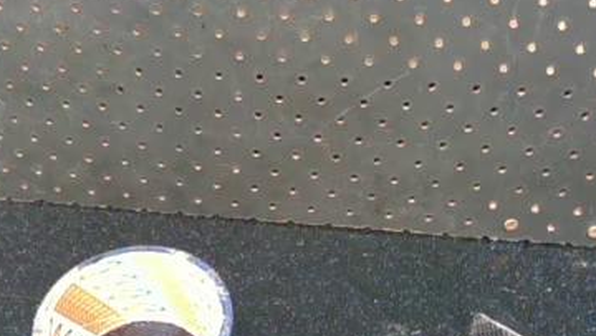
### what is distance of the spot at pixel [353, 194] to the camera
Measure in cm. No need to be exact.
37 cm

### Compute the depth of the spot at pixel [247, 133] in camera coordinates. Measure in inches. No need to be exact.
14 in

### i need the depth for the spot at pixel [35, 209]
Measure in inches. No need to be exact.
14 in

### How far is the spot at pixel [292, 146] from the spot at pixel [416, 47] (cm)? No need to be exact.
10 cm

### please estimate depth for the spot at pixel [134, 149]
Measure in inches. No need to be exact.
14 in

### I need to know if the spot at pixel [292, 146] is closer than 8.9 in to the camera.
nope

